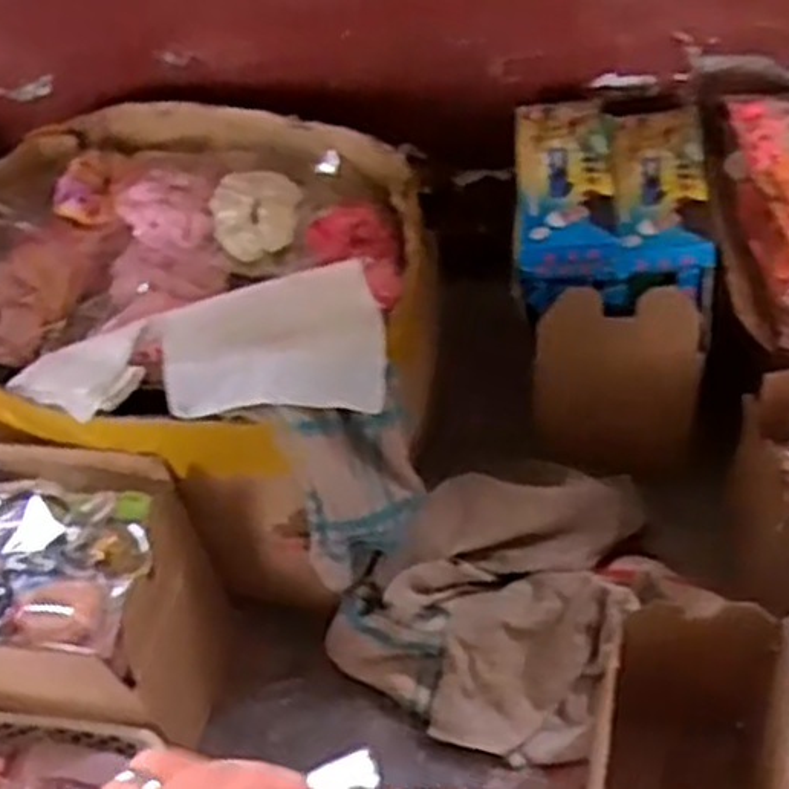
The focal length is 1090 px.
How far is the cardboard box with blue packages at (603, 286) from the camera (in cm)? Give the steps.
Edges: (598, 99), (598, 470)
Physical span ≈ 31.0 cm
Apparent span = 470 − 99 = 371 px
Depth = focal length × physical span ÷ apparent span = 1090 × 31.0 ÷ 371 = 91.1 cm
